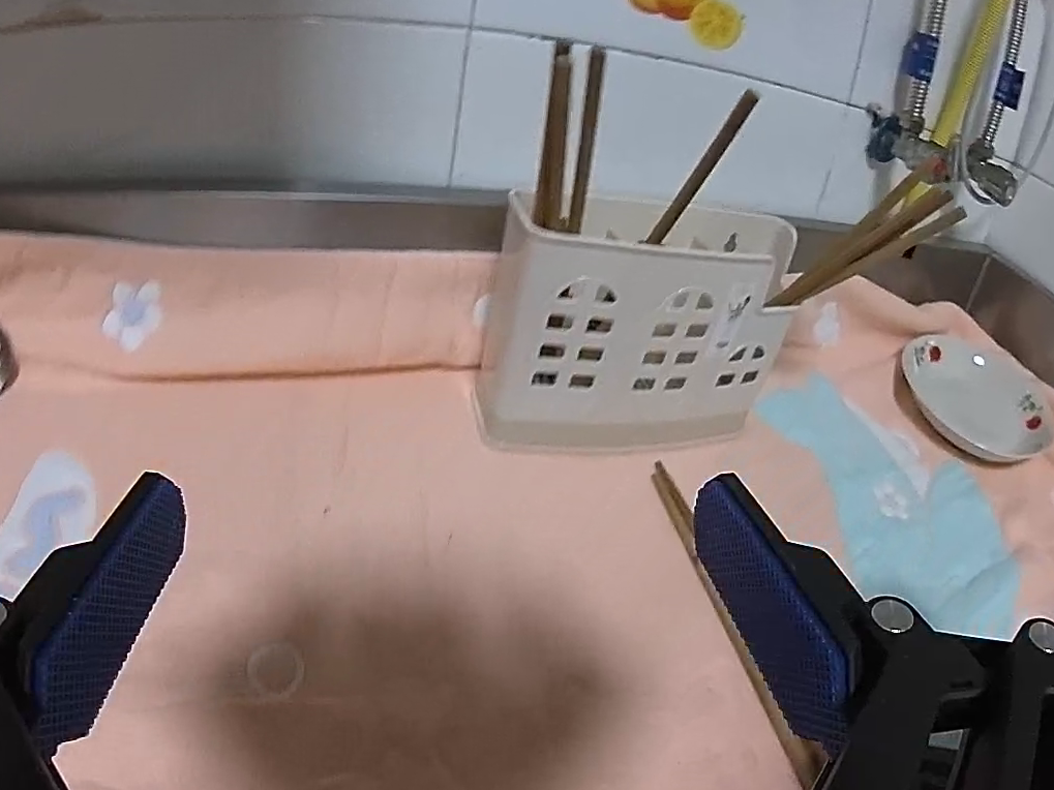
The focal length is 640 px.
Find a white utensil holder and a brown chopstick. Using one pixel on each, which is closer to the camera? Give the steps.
White utensil holder: pixel (613, 338), depth ~ 33.8 cm
Brown chopstick: pixel (796, 750), depth ~ 20.1 cm
Comparison: 20.1 < 33.8
Closer to the camera: brown chopstick
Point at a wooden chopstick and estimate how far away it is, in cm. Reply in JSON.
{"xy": [584, 165], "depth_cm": 27.6}
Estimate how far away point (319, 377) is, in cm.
40.9
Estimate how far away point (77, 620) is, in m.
0.067
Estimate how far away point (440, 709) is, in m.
0.225
